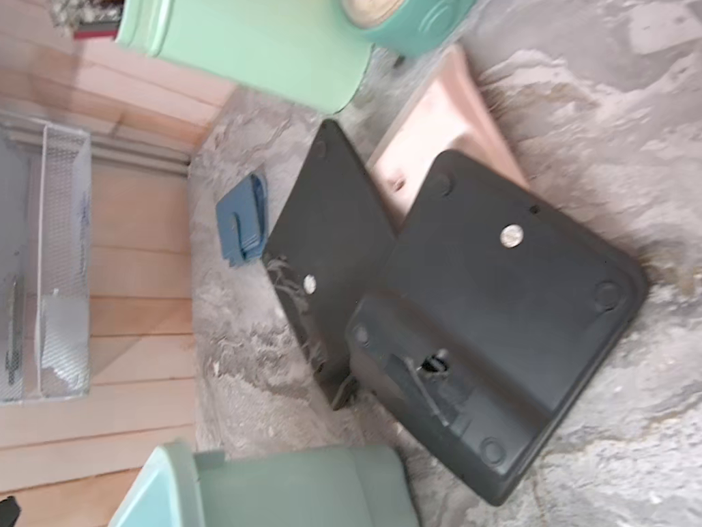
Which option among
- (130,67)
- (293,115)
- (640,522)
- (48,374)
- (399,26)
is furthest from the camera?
(130,67)

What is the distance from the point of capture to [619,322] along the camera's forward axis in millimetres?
174

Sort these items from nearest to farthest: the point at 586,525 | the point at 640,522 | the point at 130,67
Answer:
the point at 640,522
the point at 586,525
the point at 130,67

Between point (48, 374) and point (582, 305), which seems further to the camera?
point (48, 374)

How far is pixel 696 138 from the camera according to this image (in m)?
0.17

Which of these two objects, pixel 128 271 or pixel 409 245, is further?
pixel 128 271

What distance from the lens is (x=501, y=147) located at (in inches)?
9.11

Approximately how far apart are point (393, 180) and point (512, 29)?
0.10m

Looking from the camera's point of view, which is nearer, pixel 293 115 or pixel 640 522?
pixel 640 522

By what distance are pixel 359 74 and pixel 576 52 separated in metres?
0.20

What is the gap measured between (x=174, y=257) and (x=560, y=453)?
0.72 m

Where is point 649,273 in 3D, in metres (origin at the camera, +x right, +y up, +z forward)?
(0.130, -0.003, 0.179)

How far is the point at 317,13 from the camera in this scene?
339 mm

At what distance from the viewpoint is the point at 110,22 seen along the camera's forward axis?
0.31 metres

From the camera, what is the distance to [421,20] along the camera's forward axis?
284 millimetres

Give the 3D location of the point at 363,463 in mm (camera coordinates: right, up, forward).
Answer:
(10, -128, 310)

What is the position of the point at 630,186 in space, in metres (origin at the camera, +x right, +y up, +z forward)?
(0.126, 0.033, 0.189)

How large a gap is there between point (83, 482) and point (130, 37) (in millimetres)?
595

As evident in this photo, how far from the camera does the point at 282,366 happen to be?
48.3 centimetres

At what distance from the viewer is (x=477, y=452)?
0.684 ft

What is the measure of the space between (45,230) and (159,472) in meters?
0.50

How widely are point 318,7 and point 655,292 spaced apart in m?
0.28

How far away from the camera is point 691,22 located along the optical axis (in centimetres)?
17.1
